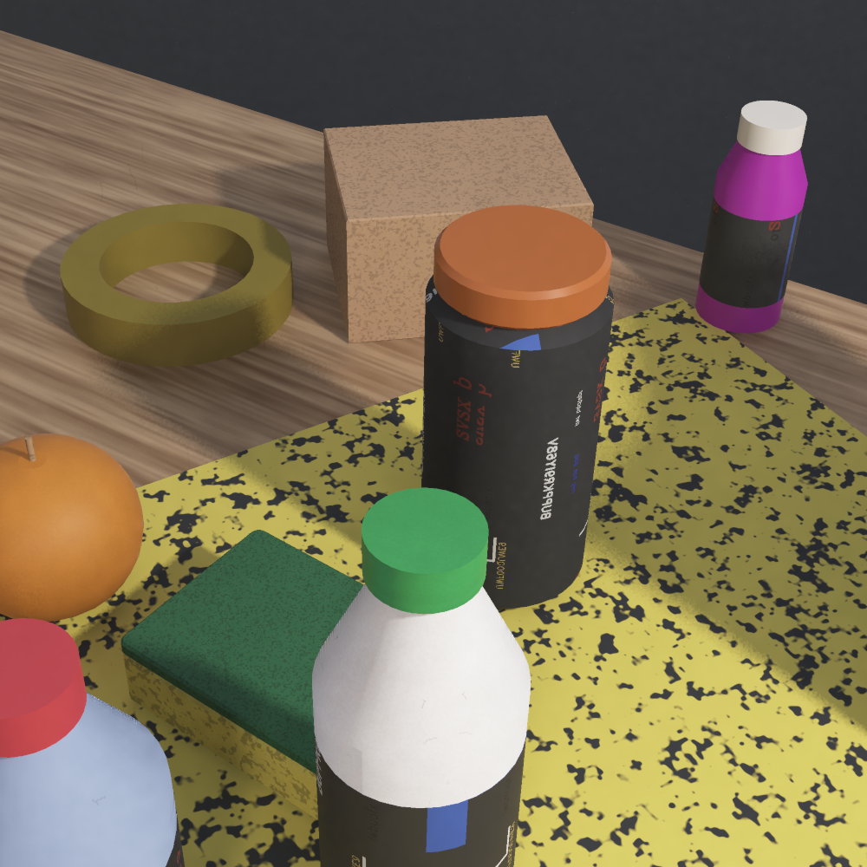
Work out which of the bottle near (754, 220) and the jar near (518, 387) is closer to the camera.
the jar
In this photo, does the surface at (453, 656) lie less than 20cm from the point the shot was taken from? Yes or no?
no
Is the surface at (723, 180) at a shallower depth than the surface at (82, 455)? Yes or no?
no
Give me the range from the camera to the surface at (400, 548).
approximately 32.6cm
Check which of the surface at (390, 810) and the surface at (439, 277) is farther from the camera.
the surface at (439, 277)
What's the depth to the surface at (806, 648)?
approximately 53.5cm
